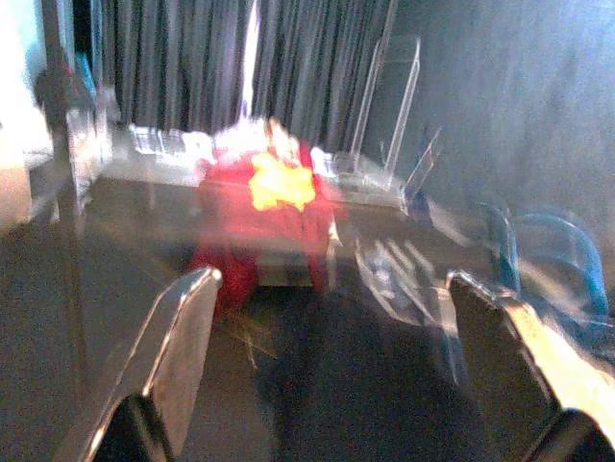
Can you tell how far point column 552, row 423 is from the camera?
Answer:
Looks like 6.5 cm.
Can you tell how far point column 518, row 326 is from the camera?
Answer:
Looks like 7.8 cm.
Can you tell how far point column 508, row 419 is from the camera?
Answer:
Looks like 7.7 cm.
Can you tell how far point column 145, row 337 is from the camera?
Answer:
Looks like 7.5 cm.
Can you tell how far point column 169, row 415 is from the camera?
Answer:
Looks like 7.3 cm.
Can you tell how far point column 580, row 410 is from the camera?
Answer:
Looks like 6.3 cm.
